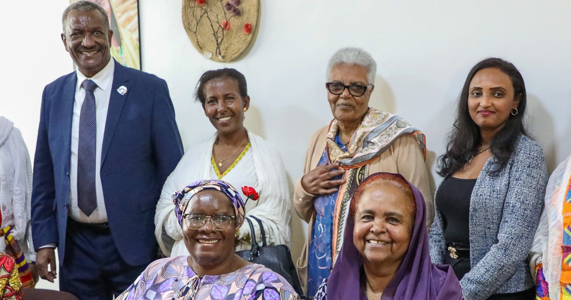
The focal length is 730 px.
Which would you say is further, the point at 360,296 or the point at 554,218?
the point at 554,218

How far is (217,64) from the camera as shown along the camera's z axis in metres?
4.43

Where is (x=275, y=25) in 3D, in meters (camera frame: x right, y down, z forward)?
(-0.05, -0.71, 4.19)

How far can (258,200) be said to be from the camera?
341cm

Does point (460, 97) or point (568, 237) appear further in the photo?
point (460, 97)

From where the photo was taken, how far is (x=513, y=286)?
2.92m

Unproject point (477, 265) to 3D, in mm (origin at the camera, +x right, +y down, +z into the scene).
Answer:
(767, 462, 2848)

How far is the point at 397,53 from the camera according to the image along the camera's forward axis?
3.74 meters

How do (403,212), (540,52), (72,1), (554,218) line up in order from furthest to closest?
(72,1)
(540,52)
(554,218)
(403,212)

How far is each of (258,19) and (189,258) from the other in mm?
1907

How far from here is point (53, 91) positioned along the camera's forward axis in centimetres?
381

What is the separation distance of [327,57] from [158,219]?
129cm

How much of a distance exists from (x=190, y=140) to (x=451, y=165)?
1.93 metres

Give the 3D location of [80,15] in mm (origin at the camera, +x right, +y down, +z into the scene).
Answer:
(-990, -652, 3623)

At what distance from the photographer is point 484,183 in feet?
9.68

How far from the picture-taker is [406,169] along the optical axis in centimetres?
319

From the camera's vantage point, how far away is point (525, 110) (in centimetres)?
326

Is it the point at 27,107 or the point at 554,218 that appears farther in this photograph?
the point at 27,107

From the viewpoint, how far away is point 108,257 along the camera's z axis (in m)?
3.65

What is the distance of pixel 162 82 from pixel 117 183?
22.7 inches

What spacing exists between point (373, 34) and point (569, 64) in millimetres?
1025

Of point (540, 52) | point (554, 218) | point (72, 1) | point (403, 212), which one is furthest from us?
point (72, 1)

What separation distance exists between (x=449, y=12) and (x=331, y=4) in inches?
27.4
